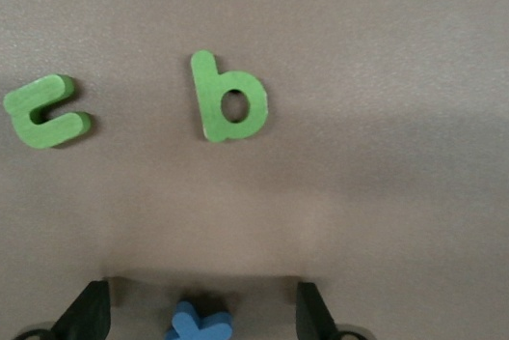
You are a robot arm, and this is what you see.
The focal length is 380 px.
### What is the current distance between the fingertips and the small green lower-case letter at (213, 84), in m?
Approximately 0.097 m

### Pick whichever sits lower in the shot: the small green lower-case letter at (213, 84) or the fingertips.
The fingertips

